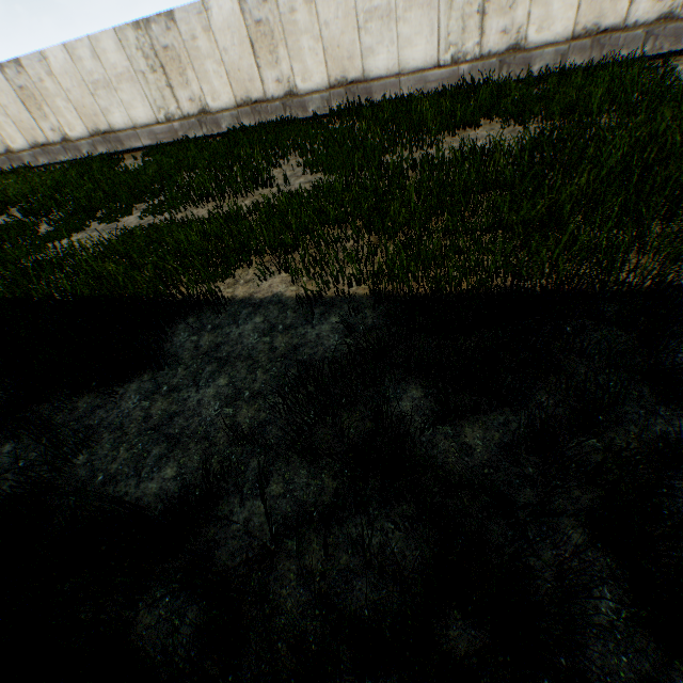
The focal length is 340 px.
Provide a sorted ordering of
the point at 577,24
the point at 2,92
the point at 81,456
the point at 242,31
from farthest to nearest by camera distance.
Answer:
1. the point at 2,92
2. the point at 242,31
3. the point at 577,24
4. the point at 81,456

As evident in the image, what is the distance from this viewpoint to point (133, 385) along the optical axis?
382cm

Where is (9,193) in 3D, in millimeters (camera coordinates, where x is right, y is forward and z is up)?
(-11339, 11648, 5042)

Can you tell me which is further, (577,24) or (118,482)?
(577,24)

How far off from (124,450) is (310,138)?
31.6 ft

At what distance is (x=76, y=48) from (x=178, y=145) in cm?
518

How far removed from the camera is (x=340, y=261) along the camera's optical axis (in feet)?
16.2

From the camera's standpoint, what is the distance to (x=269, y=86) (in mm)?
12258

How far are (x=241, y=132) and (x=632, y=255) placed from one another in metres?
13.4

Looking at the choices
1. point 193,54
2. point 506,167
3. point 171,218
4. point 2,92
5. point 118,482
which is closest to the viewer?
point 118,482

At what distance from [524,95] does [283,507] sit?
33.7 feet

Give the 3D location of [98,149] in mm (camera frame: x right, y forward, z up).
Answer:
(-10903, 15336, 8603)

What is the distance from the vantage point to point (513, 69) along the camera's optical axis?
10523mm

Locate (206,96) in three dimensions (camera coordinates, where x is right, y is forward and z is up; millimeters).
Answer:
(-5105, 12914, 9262)

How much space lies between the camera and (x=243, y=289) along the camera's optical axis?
16.0 ft

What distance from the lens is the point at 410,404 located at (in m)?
2.96

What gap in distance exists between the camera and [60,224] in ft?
28.2

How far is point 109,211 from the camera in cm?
863

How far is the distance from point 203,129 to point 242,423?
48.7ft

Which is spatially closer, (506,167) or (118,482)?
(118,482)

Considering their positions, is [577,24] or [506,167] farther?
[577,24]

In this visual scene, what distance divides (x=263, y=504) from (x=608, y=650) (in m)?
2.05

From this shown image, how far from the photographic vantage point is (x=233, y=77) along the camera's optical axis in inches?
484
